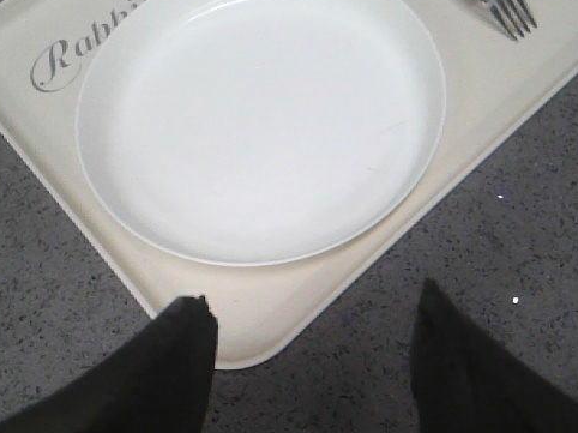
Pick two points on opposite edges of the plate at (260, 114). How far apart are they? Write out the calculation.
Real span ~ 18.2 cm
Opposite edges: (77, 138), (444, 85)
Span in the image = sqrt((444 - 77)**2 + (138 - 85)**2) = 371 px
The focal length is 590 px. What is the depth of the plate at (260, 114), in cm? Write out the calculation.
Depth = focal length * real span / span in the image = 590 * 18.2 / 371 = 28.9 cm
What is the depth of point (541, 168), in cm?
28.5
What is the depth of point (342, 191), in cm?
28.4
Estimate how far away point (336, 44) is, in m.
0.324
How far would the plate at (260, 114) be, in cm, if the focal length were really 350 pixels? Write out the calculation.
Depth = focal length * real span / span in the image = 350 * 18.2 / 371 = 17.2 cm
